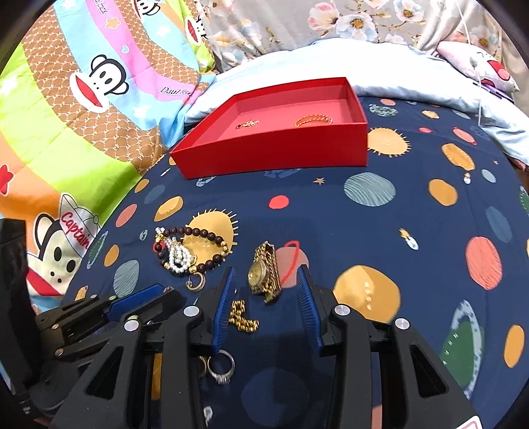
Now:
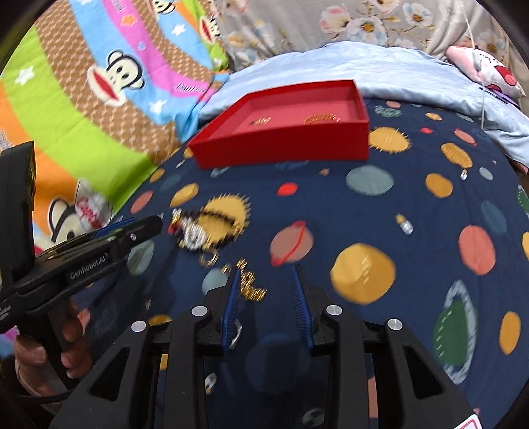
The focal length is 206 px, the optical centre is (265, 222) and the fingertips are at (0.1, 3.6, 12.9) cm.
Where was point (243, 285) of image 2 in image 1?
[234, 315]
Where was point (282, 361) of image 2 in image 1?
[279, 396]
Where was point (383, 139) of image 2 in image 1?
[381, 141]
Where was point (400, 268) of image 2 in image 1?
[406, 290]
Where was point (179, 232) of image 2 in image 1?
[164, 251]
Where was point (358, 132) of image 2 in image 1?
[356, 135]
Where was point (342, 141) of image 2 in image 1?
[338, 144]
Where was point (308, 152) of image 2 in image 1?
[301, 158]
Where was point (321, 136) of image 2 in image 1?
[315, 141]
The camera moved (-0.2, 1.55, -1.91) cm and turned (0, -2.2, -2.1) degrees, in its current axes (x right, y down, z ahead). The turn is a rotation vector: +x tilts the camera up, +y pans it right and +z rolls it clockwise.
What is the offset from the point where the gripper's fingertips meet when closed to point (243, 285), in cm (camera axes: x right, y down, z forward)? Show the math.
Match in image 1: (234, 315)
Lens distortion: too large to triangulate
Depth ≈ 15.6 cm
Right of the camera ≈ -1.7 cm
Down from the camera ≈ 5.0 cm
Offset = (right, down, depth) − fingertips = (-1.7, 5.0, 15.6) − (0.1, 3.6, 12.9) = (-1.8, 1.4, 2.7) cm
Would closing now pinch that exact spot? no
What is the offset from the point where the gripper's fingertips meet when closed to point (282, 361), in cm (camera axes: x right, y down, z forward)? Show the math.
Match in image 1: (279, 396)
Lens distortion: too large to triangulate
Depth ≈ 11.0 cm
Right of the camera ≈ 1.1 cm
Down from the camera ≈ 9.0 cm
Offset = (right, down, depth) − fingertips = (1.1, 9.0, 11.0) − (0.1, 3.6, 12.9) = (1.0, 5.4, -1.9) cm
Would closing now pinch that exact spot? no
